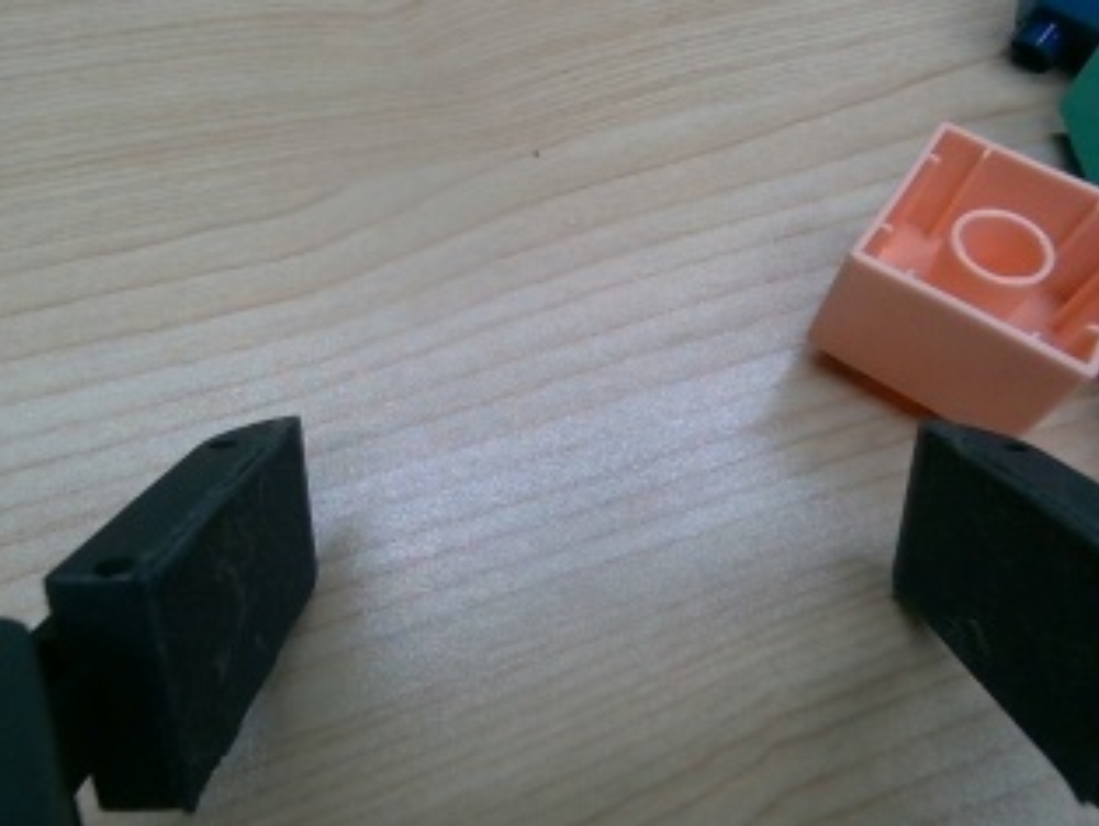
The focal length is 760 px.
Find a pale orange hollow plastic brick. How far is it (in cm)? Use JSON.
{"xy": [971, 309], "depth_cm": 9.3}
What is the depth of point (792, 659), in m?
0.10
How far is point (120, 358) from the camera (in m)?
0.12
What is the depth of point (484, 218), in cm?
13.3
